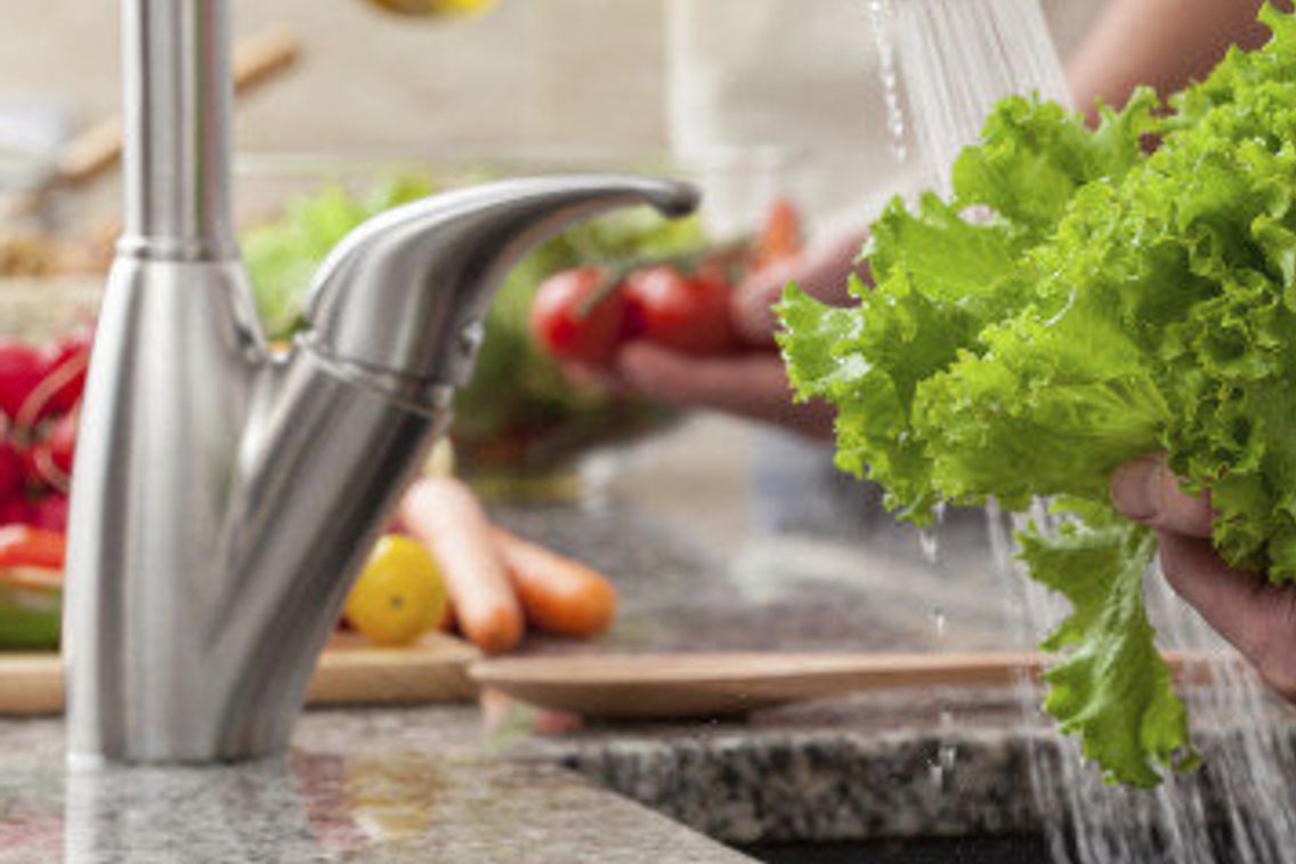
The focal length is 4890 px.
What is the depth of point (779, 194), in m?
2.330
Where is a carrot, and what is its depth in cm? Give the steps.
Position in the image: (466, 560)
Opposite edges: (424, 477), (510, 649)
Span in pixels = sqrt((510 - 424)**2 + (649 - 477)**2) = 192 px
True span ~ 6.5 cm
Depth = focal length * true span / span in pixels = 4890 * 6.5 / 192 = 165.5 cm
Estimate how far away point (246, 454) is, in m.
1.361
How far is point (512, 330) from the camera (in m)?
2.235
